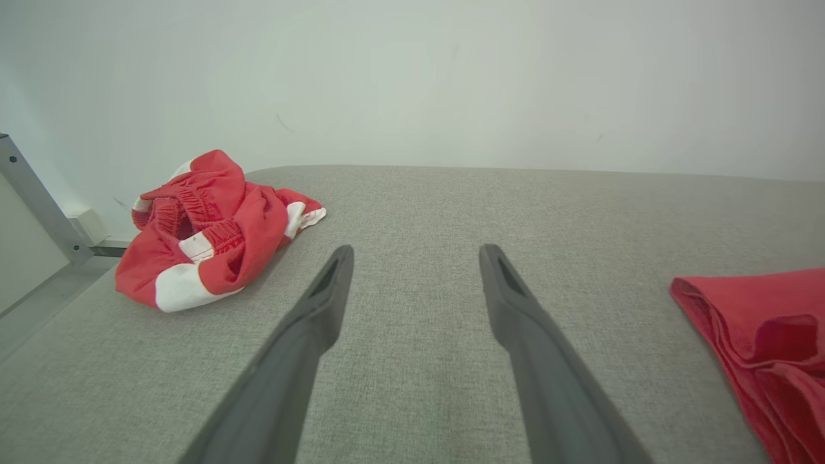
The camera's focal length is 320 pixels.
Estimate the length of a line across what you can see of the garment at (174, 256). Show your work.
Actual span ≈ 14.6 cm
Opposite edges: (129, 296), (257, 184)
Span in the image = √((257 - 129)² + (296 - 184)²) = 170 px
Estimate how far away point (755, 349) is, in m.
0.16
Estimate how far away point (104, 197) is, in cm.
72.2
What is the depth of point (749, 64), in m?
0.47
